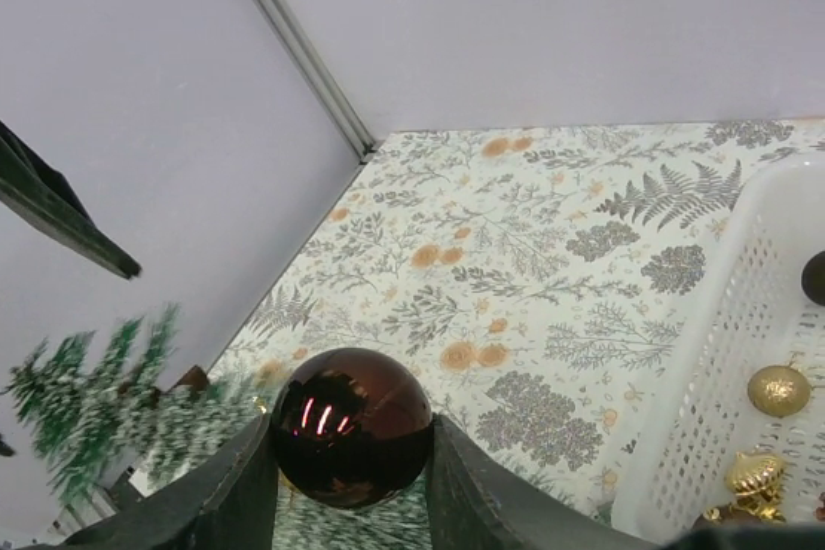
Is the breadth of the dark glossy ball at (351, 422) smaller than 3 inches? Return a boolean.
True
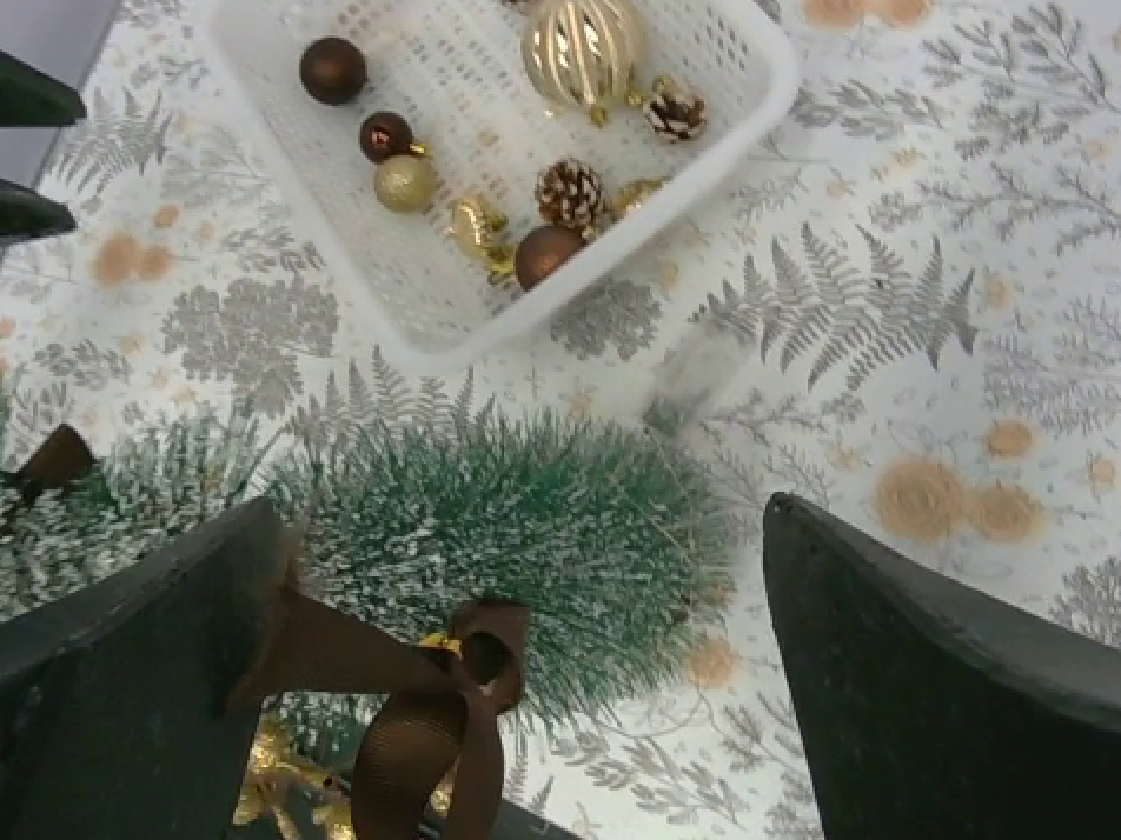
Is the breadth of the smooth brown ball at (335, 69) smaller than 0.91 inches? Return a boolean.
False
